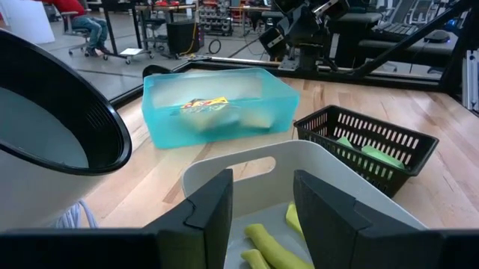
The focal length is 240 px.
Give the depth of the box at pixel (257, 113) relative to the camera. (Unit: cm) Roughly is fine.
44 cm
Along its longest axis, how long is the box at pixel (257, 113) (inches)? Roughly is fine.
11 in
